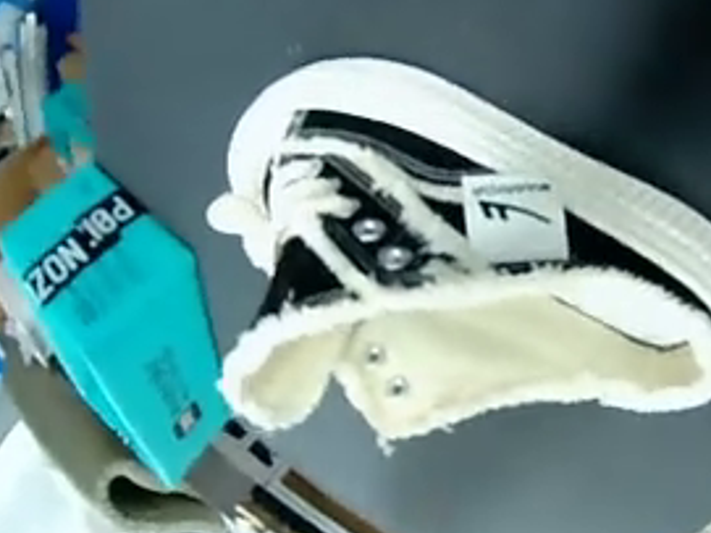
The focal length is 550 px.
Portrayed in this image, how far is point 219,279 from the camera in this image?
52.3 cm

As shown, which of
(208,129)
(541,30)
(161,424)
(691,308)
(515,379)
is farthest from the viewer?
(161,424)

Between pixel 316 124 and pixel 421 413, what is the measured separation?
0.132m

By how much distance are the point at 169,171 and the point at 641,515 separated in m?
0.477

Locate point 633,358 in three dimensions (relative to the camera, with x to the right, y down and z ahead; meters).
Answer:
(0.118, 0.039, 0.212)

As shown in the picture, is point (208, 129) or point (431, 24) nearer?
point (431, 24)

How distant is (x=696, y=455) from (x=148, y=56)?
480mm

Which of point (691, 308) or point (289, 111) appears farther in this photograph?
point (289, 111)

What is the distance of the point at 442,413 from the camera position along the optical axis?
0.726 ft

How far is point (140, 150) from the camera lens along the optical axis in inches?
19.40

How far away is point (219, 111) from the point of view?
367 mm

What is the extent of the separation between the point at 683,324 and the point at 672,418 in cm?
12.3

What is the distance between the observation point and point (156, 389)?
572 millimetres

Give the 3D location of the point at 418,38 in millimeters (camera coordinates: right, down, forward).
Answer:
(21, -101, 231)

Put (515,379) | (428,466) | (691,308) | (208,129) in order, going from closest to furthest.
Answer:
(691,308) < (515,379) < (208,129) < (428,466)

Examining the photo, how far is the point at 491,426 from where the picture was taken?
373mm

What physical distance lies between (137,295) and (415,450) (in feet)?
0.975

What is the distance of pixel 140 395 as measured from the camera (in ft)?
1.794

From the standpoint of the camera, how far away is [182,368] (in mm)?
604

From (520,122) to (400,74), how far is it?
0.197ft

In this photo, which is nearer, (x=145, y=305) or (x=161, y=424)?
(x=145, y=305)

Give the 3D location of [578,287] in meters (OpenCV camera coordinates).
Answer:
(0.073, 0.006, 0.171)

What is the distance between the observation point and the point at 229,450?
2090 millimetres
